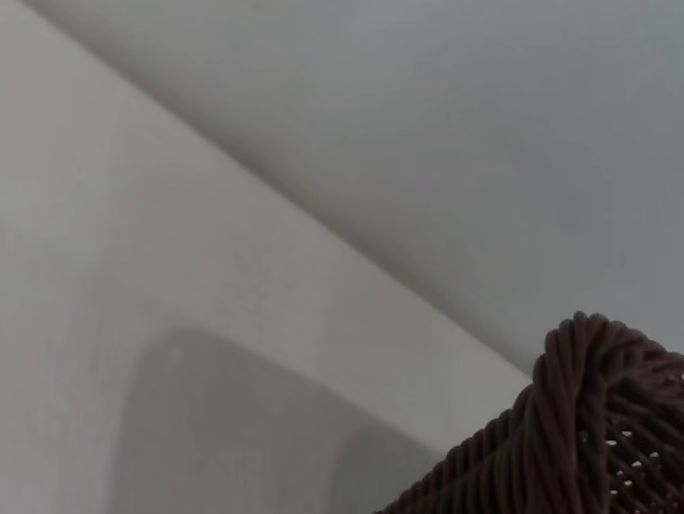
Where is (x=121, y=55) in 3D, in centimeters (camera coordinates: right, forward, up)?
(-8.9, 35.9, 8.1)

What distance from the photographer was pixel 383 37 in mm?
347

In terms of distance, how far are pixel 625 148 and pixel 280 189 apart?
150 mm

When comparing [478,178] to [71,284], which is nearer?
[71,284]

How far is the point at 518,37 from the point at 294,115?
9.6 centimetres

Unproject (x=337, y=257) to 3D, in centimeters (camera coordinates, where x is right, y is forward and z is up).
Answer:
(-0.2, 40.7, 0.0)

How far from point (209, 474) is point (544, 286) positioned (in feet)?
0.718

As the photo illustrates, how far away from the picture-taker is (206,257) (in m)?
0.339

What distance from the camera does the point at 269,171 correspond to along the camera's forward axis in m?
0.401

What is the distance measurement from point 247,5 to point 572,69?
0.422 ft

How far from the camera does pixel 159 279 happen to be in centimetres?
31.4

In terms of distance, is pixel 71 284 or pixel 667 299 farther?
pixel 667 299

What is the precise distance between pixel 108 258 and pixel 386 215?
0.508 ft

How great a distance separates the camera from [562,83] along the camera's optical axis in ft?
1.175

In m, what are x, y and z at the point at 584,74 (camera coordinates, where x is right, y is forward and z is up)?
(0.095, 0.355, 0.071)

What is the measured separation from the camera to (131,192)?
32.5cm

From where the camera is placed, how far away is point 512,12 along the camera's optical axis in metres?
0.337

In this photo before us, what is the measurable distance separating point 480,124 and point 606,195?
70mm

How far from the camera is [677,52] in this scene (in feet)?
1.135

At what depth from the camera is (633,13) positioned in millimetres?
335

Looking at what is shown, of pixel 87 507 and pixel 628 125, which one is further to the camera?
pixel 628 125
